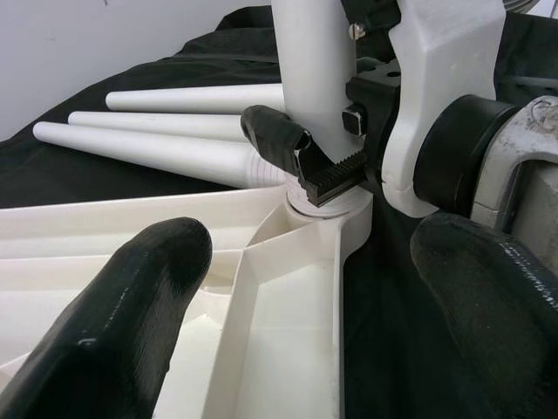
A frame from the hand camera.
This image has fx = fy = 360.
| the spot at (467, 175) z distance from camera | 12.4 centimetres. |
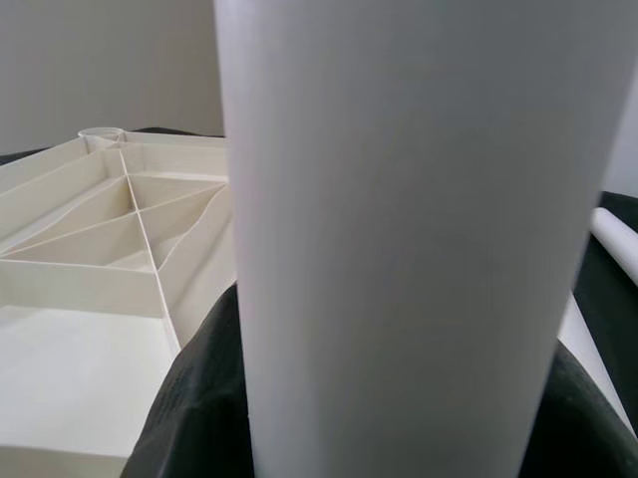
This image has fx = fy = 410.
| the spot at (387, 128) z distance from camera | 4.5 centimetres. |
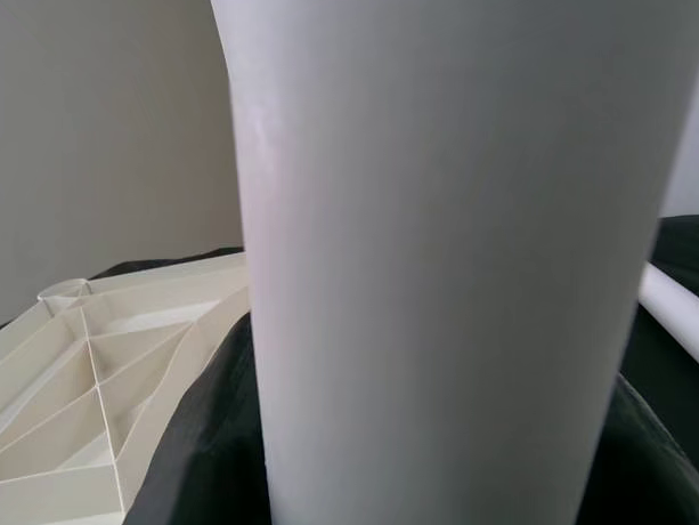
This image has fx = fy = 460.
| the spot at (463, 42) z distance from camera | 4.1 centimetres. |
